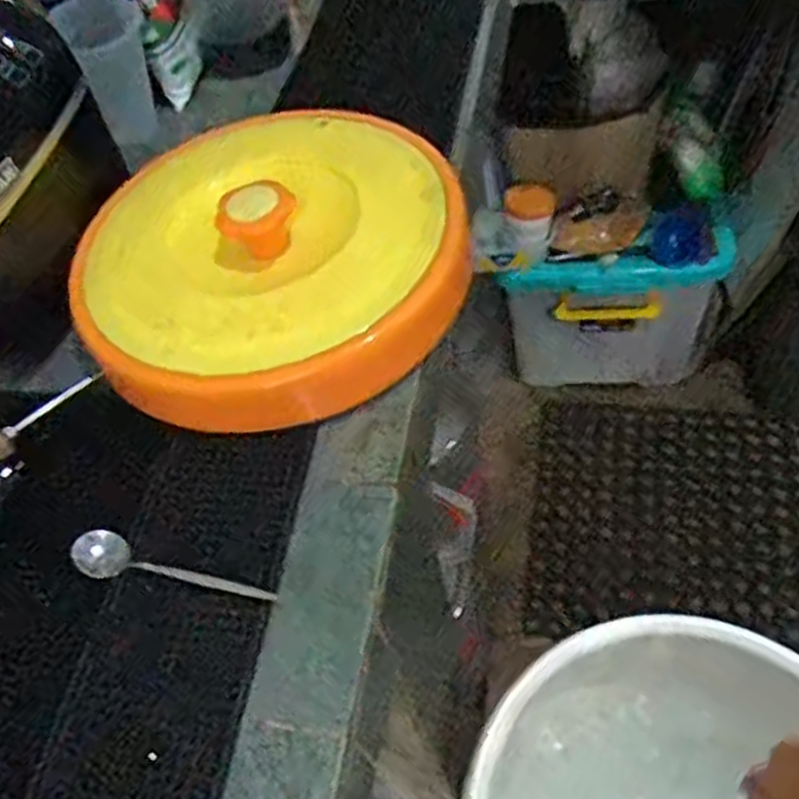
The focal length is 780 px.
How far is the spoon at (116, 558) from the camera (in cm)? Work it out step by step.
Edges: (78, 537), (275, 601)
Actual size parallel to the image plane ≈ 12.3 cm
Size in pixels = sqrt((275 - 78)^2 + (601 - 537)^2) = 207 px
Depth = focal length * actual size / size in pixels = 780 * 12.3 / 207 = 46.3 cm
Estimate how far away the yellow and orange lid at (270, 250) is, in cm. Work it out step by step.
Edges: (69, 271), (473, 271)
Actual size parallel to the image plane ≈ 29.9 cm
Size in pixels = 473 - 69 = 404 px
Depth = focal length * actual size / size in pixels = 780 * 29.9 / 404 = 57.7 cm
